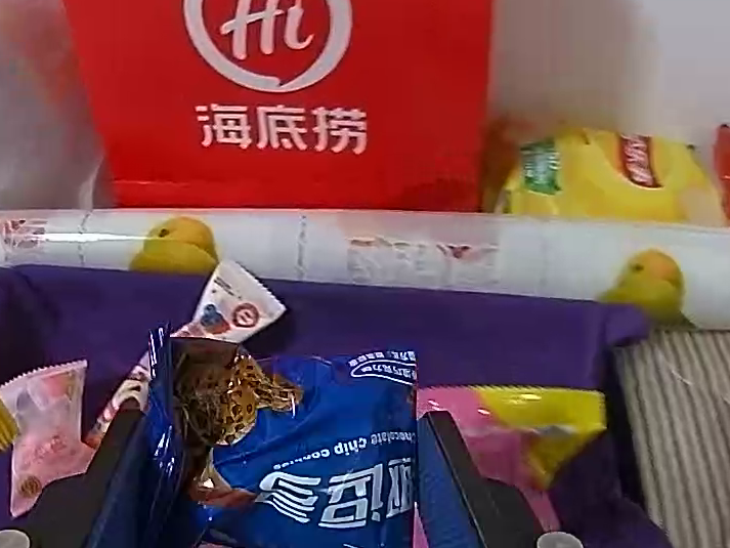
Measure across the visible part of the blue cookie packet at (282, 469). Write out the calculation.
Actual size ≈ 4.7 cm
Edge pixels: (151, 460), (413, 478)
Size in the image = sqrt((413 - 151)^2 + (478 - 460)^2) = 263 px
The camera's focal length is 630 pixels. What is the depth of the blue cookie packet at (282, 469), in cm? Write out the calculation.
Depth = focal length * actual size / size in the image = 630 * 4.7 / 263 = 11.3 cm
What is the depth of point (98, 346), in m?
0.333
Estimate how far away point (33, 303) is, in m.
0.339
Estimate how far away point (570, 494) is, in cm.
22.2
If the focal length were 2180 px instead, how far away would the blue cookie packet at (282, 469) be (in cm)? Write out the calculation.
Depth = focal length * actual size / size in the image = 2180 * 4.7 / 263 = 39.0 cm
